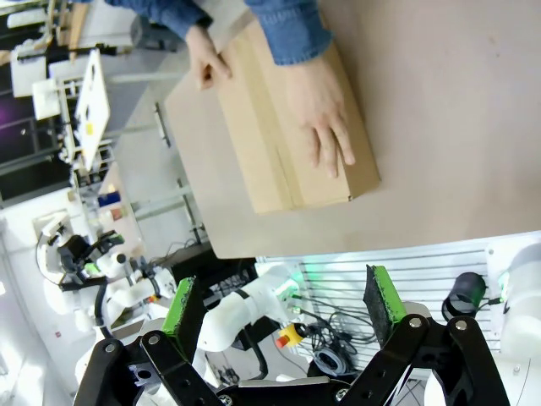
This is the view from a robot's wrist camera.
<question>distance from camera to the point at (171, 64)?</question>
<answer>249.8 centimetres</answer>
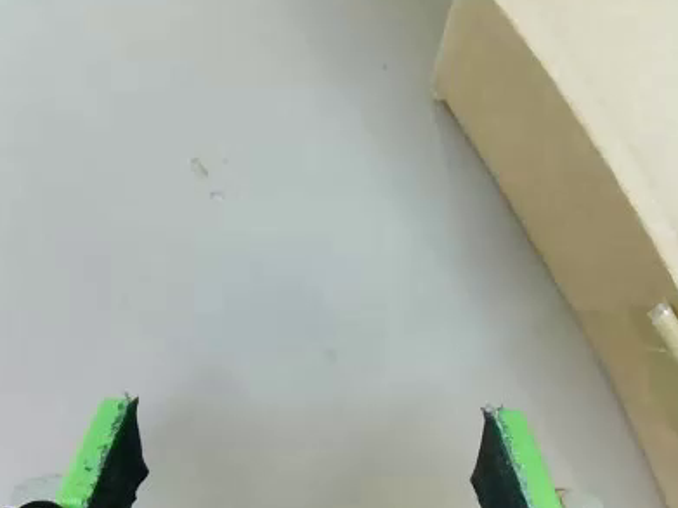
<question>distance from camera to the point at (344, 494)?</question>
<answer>23.0 centimetres</answer>
